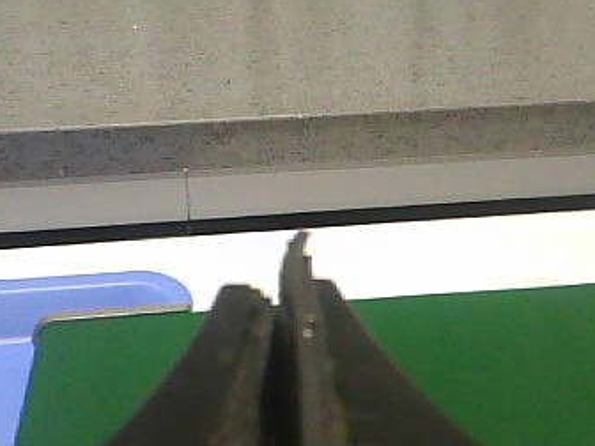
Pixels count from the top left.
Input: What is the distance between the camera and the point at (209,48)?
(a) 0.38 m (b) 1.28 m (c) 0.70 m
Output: c
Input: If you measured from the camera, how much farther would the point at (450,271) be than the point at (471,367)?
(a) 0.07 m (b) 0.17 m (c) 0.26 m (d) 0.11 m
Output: b
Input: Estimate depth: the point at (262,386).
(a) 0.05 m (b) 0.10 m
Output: b
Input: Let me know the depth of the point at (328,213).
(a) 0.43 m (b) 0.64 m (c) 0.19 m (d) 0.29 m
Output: b
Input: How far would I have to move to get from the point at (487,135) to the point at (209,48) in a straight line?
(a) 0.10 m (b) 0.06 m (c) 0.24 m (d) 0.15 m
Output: c
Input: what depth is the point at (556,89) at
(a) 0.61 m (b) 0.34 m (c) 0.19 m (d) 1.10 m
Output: a
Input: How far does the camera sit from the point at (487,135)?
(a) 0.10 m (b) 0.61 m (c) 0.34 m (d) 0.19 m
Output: b
